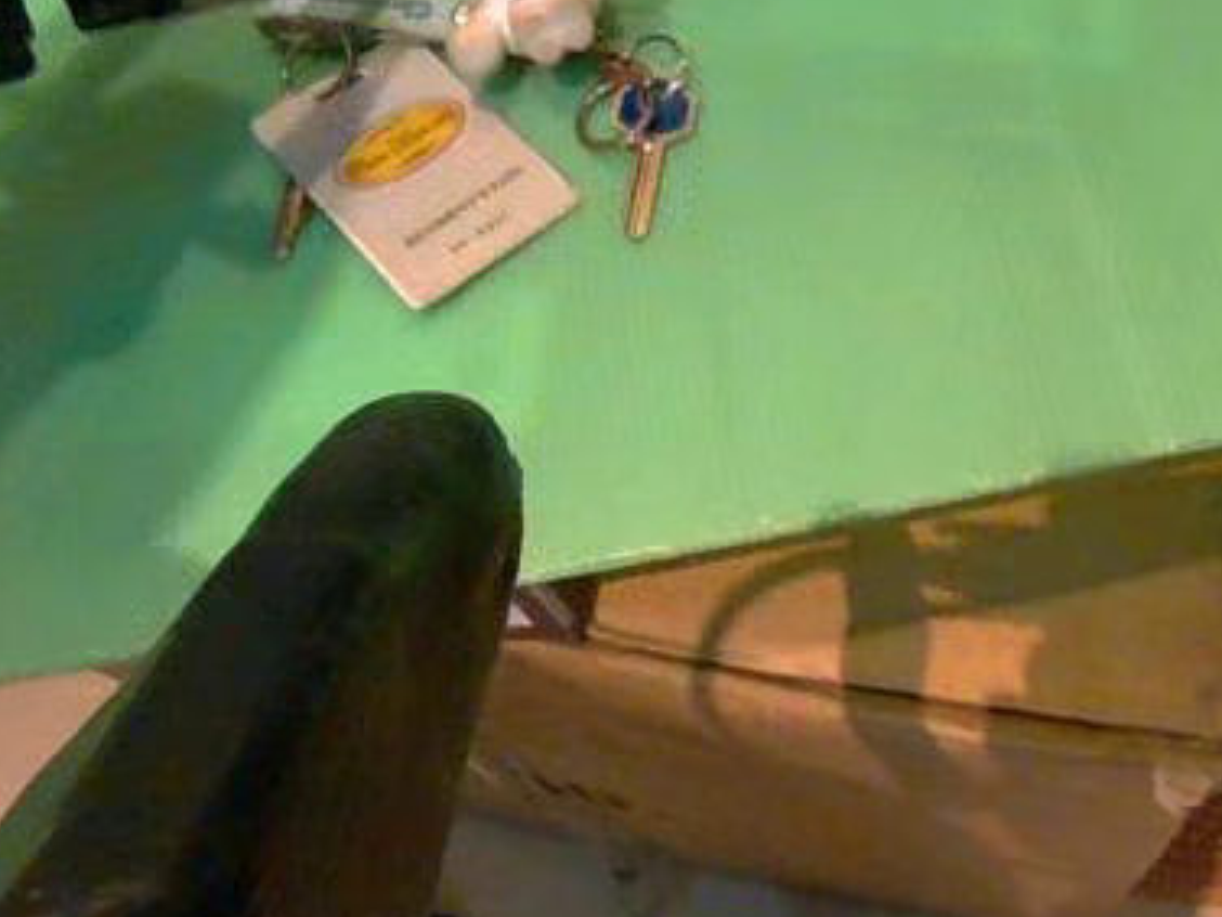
- If one sentence says the cardboard box located at [970, 713] is not left of centre and another says the cardboard box located at [970, 713] is not right of centre, which sentence is wrong, the second or the first?
- The second
- If this photo were cut into a left photo and a right photo, which one, left or right, would the white card tag located at [427, 180] mostly be missing from?
- Right
